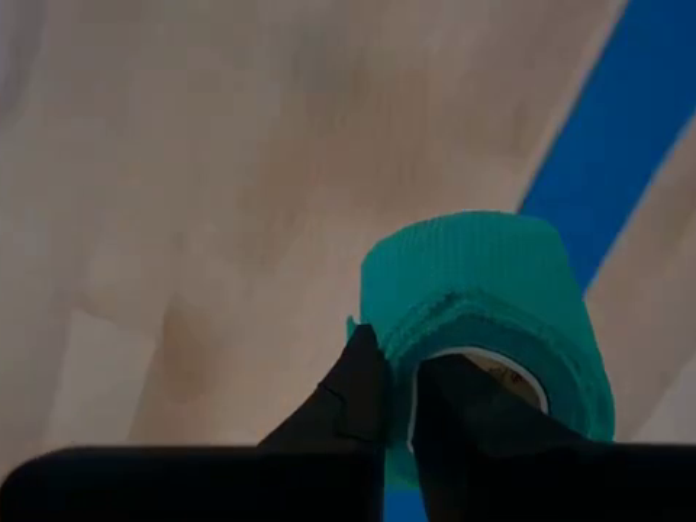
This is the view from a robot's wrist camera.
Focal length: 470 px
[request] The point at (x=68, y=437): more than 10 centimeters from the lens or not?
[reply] yes
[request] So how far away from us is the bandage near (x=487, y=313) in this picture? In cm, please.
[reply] ~8.4 centimeters
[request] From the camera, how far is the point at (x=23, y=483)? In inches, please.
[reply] ~1.4 inches
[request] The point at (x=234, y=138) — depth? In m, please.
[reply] ~0.208 meters
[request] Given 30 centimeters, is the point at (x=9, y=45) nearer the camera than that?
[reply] yes
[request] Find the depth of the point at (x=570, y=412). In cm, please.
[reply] ~9.0 centimeters
